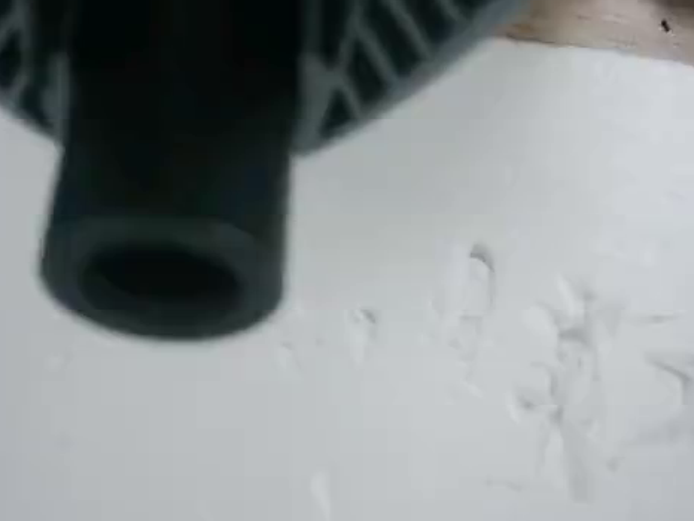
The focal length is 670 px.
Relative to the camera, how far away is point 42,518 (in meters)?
0.241

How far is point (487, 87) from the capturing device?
0.210 meters

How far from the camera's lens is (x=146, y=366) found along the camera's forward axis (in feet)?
0.757

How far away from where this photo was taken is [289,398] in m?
0.235

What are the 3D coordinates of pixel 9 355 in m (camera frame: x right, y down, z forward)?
(-0.114, 0.032, 0.228)

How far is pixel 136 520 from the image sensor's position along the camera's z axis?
9.55 inches

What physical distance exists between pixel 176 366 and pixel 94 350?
1.10 inches

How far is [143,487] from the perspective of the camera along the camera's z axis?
240 mm

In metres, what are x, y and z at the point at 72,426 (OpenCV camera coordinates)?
(-0.095, 0.058, 0.234)

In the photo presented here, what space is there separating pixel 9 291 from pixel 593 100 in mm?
197

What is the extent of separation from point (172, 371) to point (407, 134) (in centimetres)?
11.2

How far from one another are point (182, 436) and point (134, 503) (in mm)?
31

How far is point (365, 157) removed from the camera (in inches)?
8.48

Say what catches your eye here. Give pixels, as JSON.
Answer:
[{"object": "black sleeve", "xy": [169, 189]}]

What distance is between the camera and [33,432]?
23.4 cm
